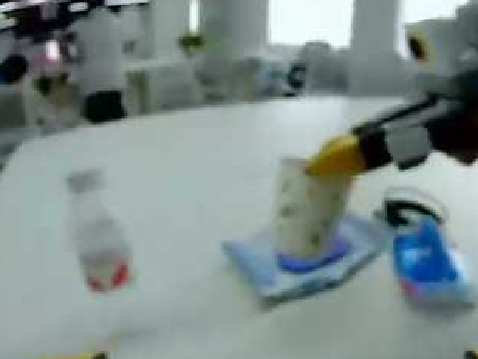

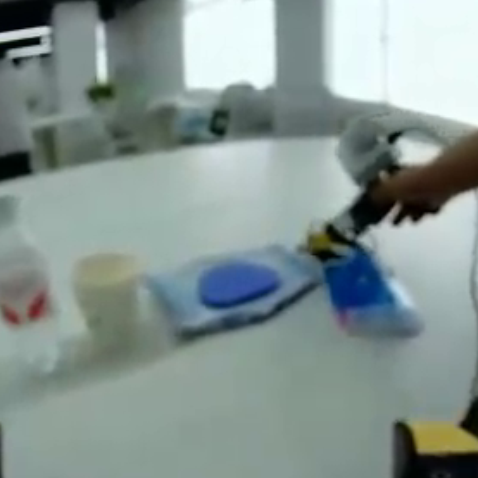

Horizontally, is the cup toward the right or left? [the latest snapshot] left
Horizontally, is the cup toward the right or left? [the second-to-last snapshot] right
